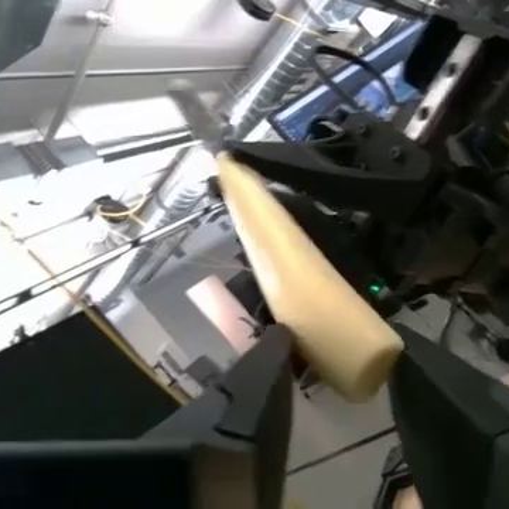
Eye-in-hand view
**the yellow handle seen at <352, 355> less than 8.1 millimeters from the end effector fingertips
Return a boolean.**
False

